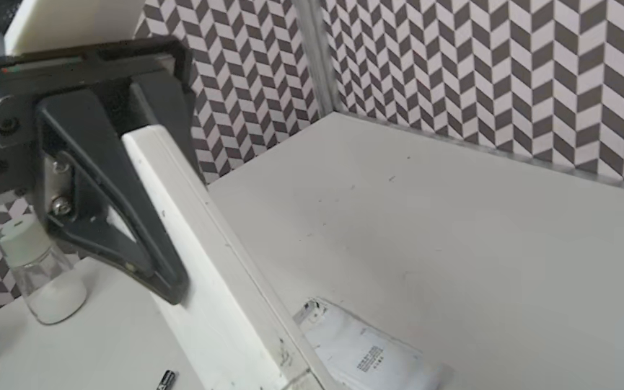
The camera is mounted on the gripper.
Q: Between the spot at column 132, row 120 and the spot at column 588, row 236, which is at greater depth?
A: spot at column 588, row 236
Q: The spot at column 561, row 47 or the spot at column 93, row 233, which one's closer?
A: spot at column 93, row 233
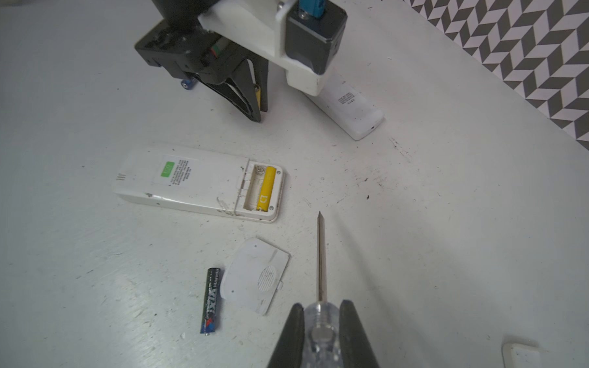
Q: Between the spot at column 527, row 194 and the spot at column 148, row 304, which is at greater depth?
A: spot at column 527, row 194
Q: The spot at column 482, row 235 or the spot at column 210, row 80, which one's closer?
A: spot at column 210, row 80
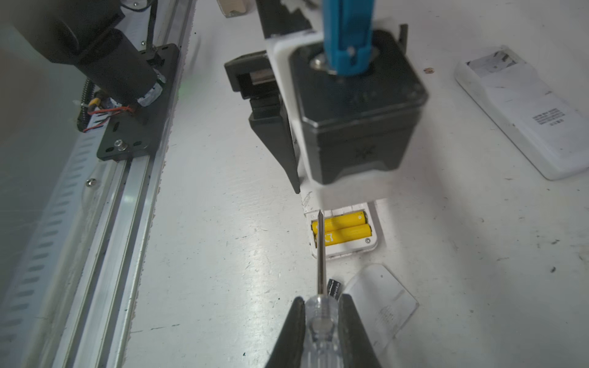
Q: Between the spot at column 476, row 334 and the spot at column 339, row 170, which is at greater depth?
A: spot at column 476, row 334
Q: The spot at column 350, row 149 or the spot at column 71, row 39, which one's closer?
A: spot at column 350, row 149
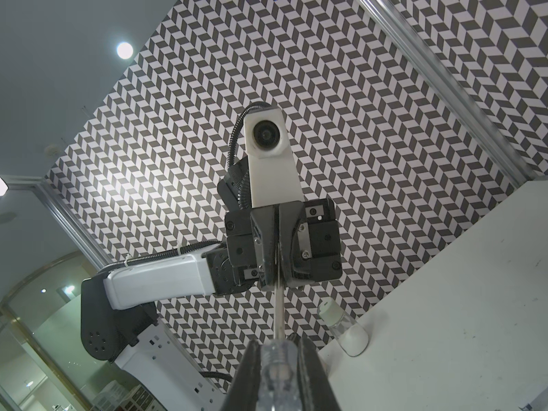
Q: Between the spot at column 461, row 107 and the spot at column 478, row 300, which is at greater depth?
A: spot at column 461, row 107
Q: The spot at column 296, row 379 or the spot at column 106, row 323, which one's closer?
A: spot at column 296, row 379
